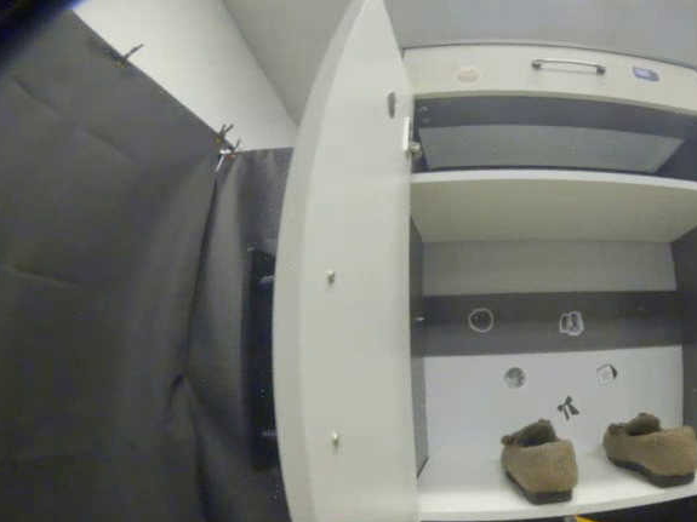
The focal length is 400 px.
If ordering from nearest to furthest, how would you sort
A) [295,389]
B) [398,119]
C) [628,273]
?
[295,389], [398,119], [628,273]

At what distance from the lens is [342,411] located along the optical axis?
0.23m

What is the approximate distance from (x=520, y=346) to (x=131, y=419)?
3.538 feet

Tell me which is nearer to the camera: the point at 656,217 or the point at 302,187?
the point at 302,187

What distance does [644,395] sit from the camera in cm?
54.4

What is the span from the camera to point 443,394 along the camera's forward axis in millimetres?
673

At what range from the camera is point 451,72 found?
58.2 cm

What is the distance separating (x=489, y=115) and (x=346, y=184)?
1.507ft

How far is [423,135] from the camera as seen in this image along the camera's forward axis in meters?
0.68

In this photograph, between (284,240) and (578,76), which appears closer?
(284,240)

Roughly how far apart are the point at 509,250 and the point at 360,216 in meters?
0.52

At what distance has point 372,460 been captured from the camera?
0.26 meters

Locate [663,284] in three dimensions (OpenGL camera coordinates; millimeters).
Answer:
(633, -23, -603)

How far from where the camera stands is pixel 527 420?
0.61m

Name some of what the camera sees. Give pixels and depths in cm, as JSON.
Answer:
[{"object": "cabinet", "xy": [558, 75], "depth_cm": 52.0}]

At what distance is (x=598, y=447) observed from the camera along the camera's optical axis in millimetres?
540

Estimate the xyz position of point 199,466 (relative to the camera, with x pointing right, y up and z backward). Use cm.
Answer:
(-55.2, -71.3, -106.3)

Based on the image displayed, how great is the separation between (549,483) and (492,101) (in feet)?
2.12
